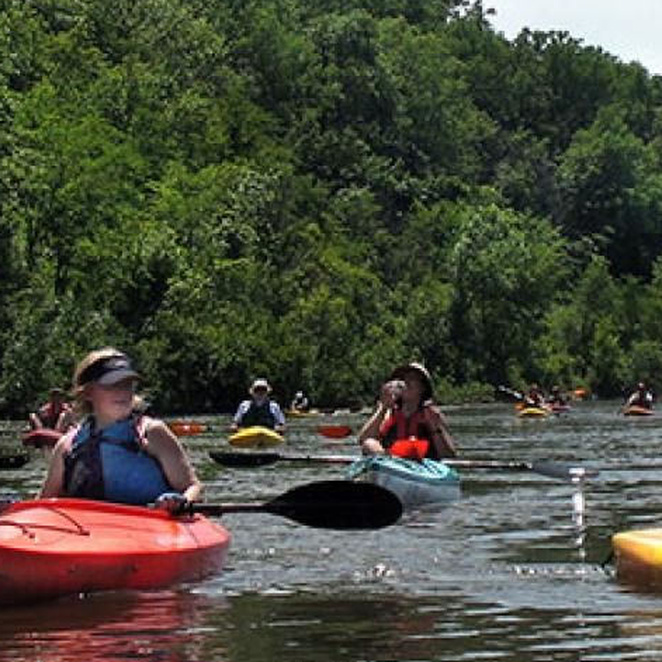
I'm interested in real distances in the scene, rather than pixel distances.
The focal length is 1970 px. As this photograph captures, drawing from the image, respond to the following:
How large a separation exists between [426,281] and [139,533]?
65029 millimetres

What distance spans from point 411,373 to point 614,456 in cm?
1004

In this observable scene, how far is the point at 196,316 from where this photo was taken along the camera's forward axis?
51.6m

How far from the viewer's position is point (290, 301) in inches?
2349

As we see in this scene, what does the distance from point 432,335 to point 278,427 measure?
4373cm

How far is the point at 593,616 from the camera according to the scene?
8986mm

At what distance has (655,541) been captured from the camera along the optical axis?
10.0 metres

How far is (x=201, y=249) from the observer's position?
188 feet

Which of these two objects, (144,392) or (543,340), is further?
(543,340)

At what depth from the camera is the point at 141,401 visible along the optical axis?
12101 mm

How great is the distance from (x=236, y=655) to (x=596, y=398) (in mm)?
71748

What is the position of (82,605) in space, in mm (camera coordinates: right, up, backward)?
(-1191, -1313, -9511)

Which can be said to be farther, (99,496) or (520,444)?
(520,444)

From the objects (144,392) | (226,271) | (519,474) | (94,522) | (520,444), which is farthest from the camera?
(226,271)

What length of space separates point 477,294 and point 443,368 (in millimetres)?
4451

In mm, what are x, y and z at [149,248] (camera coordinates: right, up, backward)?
(-4775, 2186, -52210)

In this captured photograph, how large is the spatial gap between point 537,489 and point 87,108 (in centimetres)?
4441

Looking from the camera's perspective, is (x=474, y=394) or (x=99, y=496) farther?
(x=474, y=394)

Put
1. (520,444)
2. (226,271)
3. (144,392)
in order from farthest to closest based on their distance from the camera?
1. (226,271)
2. (144,392)
3. (520,444)

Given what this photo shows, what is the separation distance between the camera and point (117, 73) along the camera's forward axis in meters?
66.1

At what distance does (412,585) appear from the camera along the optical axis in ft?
34.5

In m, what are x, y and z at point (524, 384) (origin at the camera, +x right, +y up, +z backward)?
(7.03, -1.94, -71.38)

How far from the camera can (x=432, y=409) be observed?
16702mm
